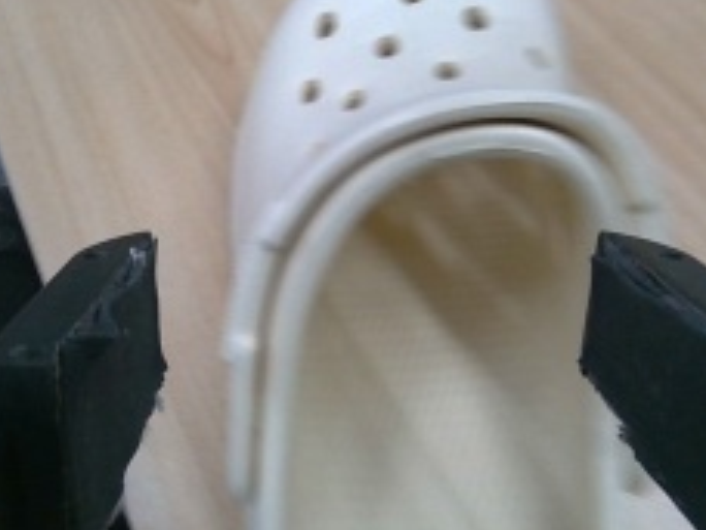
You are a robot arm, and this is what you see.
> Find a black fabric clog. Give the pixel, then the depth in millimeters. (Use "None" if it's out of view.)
None
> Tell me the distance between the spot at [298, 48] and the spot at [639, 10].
150 mm
